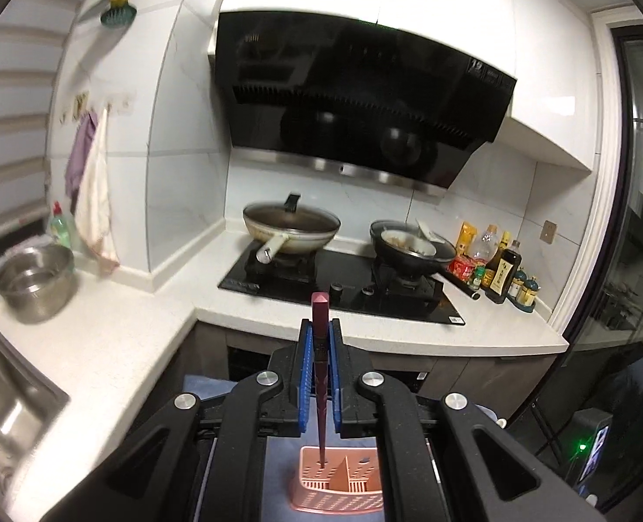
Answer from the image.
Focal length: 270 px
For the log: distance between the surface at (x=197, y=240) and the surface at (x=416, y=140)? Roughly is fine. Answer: 842 mm.
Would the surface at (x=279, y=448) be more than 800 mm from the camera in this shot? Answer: No.
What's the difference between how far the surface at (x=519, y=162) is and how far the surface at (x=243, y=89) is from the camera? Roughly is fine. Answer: 277 mm.
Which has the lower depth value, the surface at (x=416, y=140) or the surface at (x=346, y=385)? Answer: The surface at (x=346, y=385).
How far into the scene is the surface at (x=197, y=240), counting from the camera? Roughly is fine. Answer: 861 mm.
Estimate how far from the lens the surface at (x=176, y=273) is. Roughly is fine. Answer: 726 mm.
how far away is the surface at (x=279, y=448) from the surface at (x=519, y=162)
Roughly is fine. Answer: 1445 mm.
